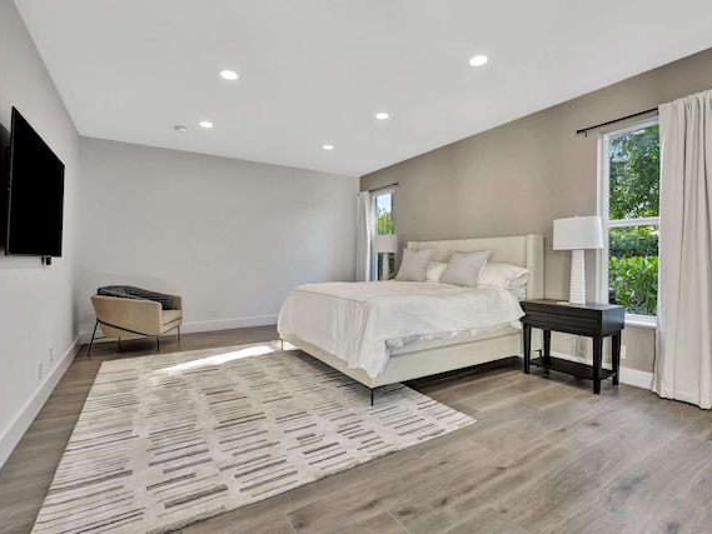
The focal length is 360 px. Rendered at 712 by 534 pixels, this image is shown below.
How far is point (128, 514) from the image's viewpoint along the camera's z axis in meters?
1.57

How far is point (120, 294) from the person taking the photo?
172 inches

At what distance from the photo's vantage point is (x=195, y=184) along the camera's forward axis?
5414mm

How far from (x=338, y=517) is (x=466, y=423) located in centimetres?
117

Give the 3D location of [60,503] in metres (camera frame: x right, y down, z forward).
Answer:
(-1.30, 1.04, 1.65)

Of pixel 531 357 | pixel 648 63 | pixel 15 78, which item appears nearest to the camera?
pixel 15 78

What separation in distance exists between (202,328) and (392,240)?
3138mm

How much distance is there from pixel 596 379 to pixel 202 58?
401cm

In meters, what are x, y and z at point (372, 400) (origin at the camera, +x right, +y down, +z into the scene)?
(0.12, 0.98, 2.66)

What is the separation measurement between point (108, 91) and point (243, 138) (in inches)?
60.8

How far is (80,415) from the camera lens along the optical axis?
2.56m

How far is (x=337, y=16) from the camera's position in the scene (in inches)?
92.7

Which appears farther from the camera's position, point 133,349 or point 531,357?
point 133,349

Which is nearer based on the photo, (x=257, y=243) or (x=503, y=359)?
(x=503, y=359)

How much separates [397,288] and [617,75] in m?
2.69

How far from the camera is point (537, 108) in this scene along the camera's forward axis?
12.2 ft

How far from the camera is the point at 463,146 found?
474 centimetres

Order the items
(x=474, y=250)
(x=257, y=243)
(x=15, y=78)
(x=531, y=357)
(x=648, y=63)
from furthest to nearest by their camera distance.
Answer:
(x=257, y=243) → (x=474, y=250) → (x=531, y=357) → (x=648, y=63) → (x=15, y=78)

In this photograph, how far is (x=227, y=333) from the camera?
530cm

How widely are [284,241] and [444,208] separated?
107 inches

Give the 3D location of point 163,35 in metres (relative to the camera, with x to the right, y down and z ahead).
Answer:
(-1.34, -1.62, 2.59)

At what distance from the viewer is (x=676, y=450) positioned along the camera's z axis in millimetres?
2022

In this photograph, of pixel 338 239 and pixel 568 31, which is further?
pixel 338 239
